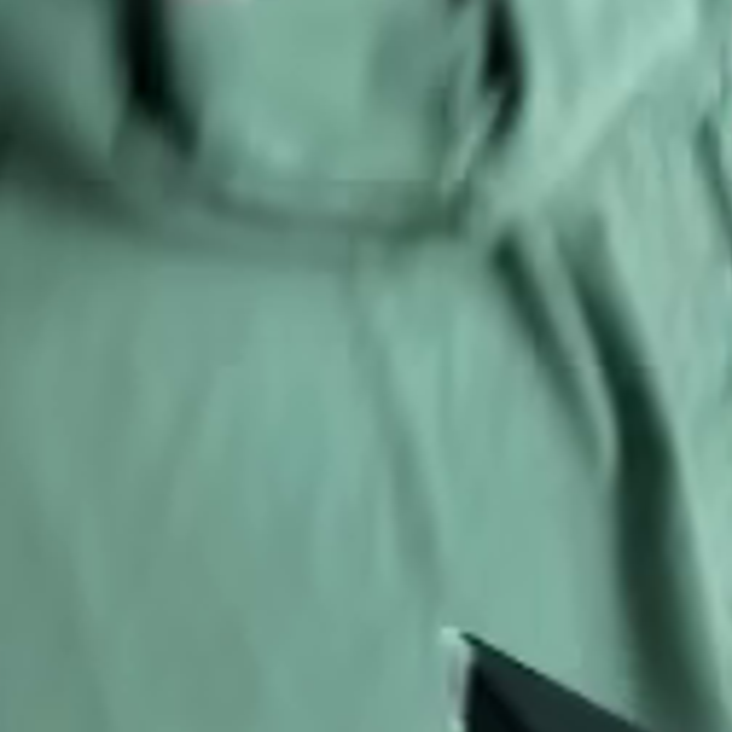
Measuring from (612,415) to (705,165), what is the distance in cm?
13.0

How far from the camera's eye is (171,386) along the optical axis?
1.353 ft

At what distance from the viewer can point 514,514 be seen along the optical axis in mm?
553

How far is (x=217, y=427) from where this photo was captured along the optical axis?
428mm

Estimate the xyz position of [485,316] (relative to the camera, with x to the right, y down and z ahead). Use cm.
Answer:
(4.4, -1.8, 53.4)

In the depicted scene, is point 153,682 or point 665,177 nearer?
point 153,682

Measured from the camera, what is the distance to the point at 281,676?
0.453 metres

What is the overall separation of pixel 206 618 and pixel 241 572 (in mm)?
20

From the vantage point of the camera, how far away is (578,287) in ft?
1.901

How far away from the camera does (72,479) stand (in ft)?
1.259

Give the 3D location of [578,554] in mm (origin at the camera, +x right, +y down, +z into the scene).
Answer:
(88, 79, 589)

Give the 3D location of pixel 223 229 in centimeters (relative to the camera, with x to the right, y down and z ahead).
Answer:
(-4.3, -4.2, 42.8)

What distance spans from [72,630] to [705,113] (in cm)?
40.2

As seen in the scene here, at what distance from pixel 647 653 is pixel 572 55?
264 mm

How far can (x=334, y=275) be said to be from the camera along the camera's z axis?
468 millimetres

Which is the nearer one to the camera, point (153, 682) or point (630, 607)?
point (153, 682)

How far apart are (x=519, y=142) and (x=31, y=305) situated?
0.697ft

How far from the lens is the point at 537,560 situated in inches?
22.27

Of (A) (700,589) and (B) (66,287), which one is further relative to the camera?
(A) (700,589)

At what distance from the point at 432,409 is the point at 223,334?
0.110 meters

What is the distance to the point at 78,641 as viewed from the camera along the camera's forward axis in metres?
0.386
